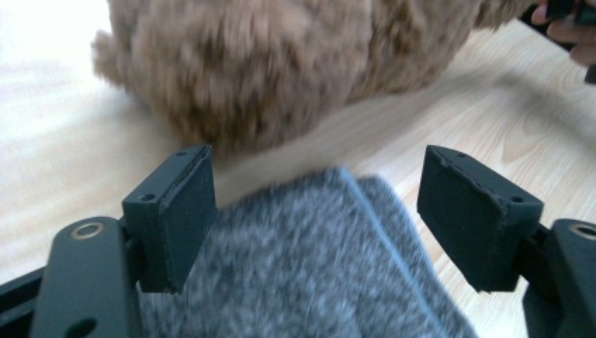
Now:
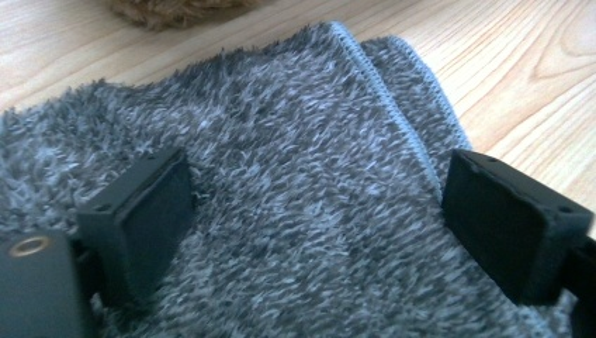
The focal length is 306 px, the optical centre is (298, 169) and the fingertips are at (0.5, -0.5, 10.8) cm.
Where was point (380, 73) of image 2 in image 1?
[370, 205]
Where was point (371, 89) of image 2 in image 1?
[366, 219]
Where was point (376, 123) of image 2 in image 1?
[371, 243]
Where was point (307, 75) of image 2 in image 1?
[325, 205]
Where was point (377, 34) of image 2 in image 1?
[364, 167]
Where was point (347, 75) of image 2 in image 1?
[351, 207]
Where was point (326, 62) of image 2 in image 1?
[338, 197]
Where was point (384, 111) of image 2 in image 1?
[375, 236]
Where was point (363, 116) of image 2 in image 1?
[362, 238]
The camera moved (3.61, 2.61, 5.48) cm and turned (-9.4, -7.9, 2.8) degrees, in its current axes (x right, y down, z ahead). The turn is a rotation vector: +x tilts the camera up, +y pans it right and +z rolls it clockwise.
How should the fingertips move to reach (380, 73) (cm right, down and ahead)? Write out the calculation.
In image 1: (370, 205)
Lens distortion: small
Without the rotation = (370, 205) rotated by (9.4, 7.9, -2.8) degrees = (416, 150)
Disparity in y = 150 - 73 = 77 px
Pixels from centre = 150 - 169 = -19 px
Depth = (focal length * move down - pixels from centre * move ahead) / disparity = (306 * 2.61 - (-19) * 5.48) / 77 = (798.66 - (-104.12)) / 77 = 902.78 / 77 = 11.7 cm
Right of the camera = (x - centre x) * depth / focal length = (380 - 298) * 11.7 / 306 = 3.1 cm
Down from the camera = (y - centre y) * depth / focal length = (73 - 169) * 11.7 / 306 = -3.7 cm
From the fingertips = (right, down, depth) - fingertips = (3.1, -3.7, 11.7) - (0.5, -0.5, 10.8) = (2.6, -3.2, 0.9) cm
Between the fingers? no
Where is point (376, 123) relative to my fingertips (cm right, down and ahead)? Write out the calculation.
In image 1: (371, 243)
Lens distortion: small
Without the rotation = (371, 243) rotated by (9.4, 7.9, -2.8) degrees = (417, 189)
Disparity in y = 189 - 123 = 66 px
Pixels from centre = 189 - 169 = 20 px
Depth = (focal length * move down - pixels from centre * move ahead) / disparity = (306 * 2.61 - 20 * 5.48) / 66 = (798.66 - 109.6) / 66 = 689.06 / 66 = 10.4 cm
Right of the camera = (x - centre x) * depth / focal length = (376 - 298) * 10.4 / 306 = 2.7 cm
Down from the camera = (y - centre y) * depth / focal length = (123 - 169) * 10.4 / 306 = -1.6 cm
From the fingertips = (right, down, depth) - fingertips = (2.7, -1.6, 10.4) - (0.5, -0.5, 10.8) = (2.2, -1.1, -0.4) cm
Between the fingers? maybe
